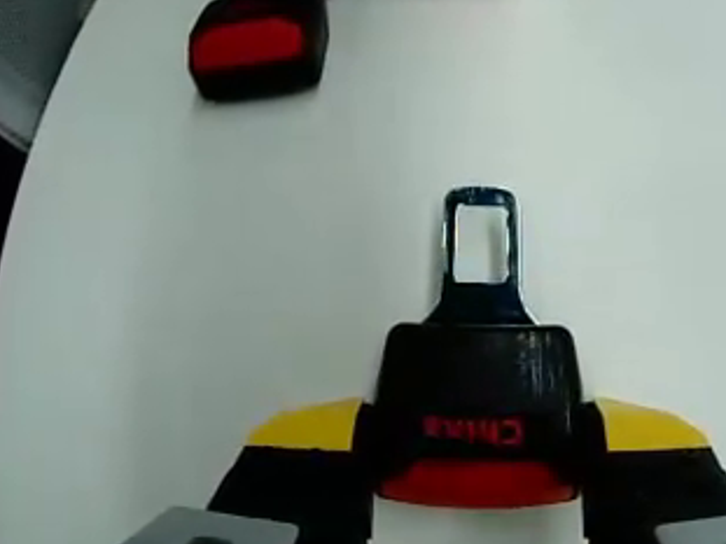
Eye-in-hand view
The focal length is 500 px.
How far does the camera sit from the spot at pixel 208,468? Round it. Don't use digits.
fourteen centimetres
Please tell me the depth of the spot at pixel 533,454 as seen from the camera. Round it. Don't use digits.
ten centimetres
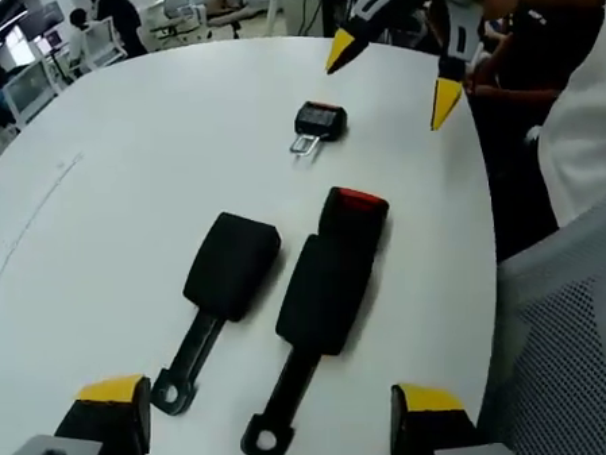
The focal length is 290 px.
How far does the camera sit from the spot at pixel 455,182? Round it. Don't use digits.
twenty-six centimetres
Please tell me the depth of the spot at pixel 378,300 as seen from the camera. Round it. Don't use digits.
twenty centimetres
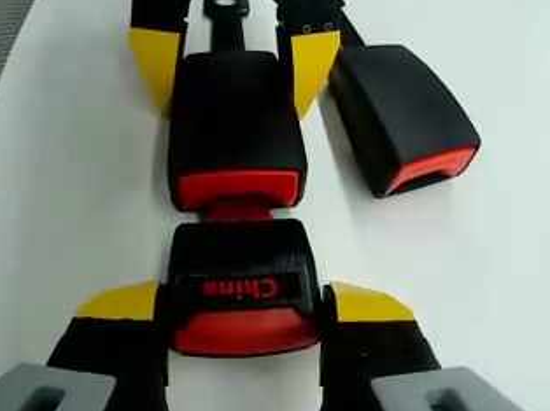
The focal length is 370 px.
How far does the camera sit from the spot at pixel 49,74? Round it. Don't use digits.
seventeen centimetres
Please tell me the depth of the spot at pixel 132,102 as seen from the camera. Round it. Don't use digits.
seventeen centimetres
